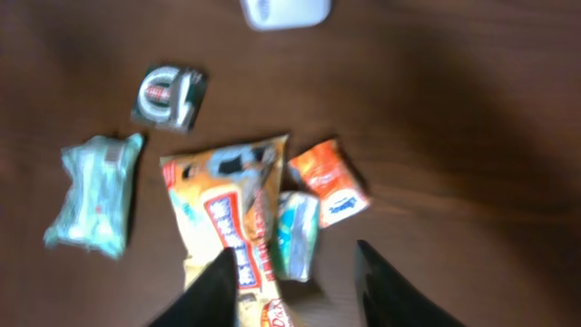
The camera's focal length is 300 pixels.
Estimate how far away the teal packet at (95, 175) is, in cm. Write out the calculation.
Physical size: about 11.4 cm
Edge pixels: (83, 246), (103, 136)
Apparent size = sqrt((103 - 83)^2 + (246 - 136)^2) = 112 px
Depth = focal length * physical size / apparent size = 300 * 11.4 / 112 = 30.5 cm
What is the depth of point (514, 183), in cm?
28.9
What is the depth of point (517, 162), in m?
0.292
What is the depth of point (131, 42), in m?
0.360
